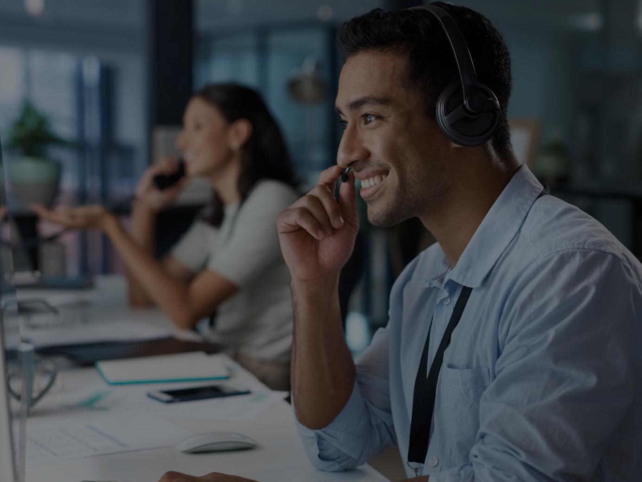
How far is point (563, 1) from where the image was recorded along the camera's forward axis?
15.7 ft

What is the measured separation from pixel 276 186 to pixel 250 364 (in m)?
0.51

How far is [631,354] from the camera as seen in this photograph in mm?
1020

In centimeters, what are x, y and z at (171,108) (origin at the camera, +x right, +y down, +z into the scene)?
(-59, -53, 367)

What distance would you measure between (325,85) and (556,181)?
3115 millimetres

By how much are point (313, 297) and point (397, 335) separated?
144 millimetres

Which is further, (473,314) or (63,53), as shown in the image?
(63,53)

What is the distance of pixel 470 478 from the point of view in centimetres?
98

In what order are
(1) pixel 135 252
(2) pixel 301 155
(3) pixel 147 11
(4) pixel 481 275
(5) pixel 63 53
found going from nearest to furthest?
(4) pixel 481 275, (1) pixel 135 252, (3) pixel 147 11, (2) pixel 301 155, (5) pixel 63 53

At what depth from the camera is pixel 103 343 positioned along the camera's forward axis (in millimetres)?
2155

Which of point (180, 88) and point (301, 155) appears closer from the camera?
point (180, 88)

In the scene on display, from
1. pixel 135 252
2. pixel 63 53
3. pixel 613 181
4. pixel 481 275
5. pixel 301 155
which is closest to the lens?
pixel 481 275

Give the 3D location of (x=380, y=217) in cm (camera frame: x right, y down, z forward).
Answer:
(8, -3, 127)

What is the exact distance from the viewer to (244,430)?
1528mm

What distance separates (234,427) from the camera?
5.07 feet

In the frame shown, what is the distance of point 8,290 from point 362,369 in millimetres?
750

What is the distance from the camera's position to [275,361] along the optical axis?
2550 millimetres

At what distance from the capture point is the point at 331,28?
23.6ft

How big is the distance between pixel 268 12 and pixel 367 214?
640 cm

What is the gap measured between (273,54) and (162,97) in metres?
4.24

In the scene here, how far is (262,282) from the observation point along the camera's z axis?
2607 mm

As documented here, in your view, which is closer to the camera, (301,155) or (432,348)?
(432,348)

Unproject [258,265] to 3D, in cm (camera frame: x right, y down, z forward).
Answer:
(-17, 7, 254)
